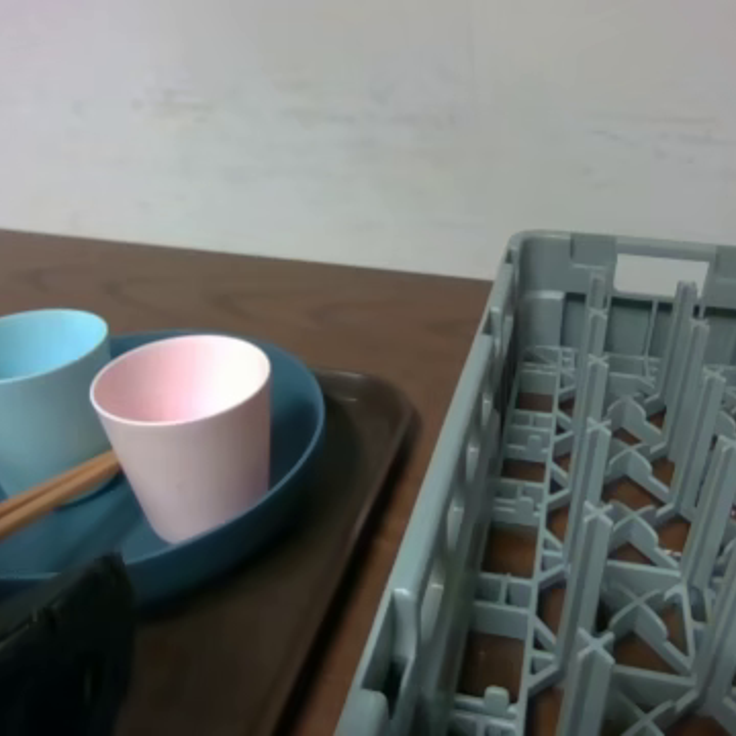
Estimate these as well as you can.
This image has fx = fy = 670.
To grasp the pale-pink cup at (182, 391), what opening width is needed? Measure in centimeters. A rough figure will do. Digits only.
7
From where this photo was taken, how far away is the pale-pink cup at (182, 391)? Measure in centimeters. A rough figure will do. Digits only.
32
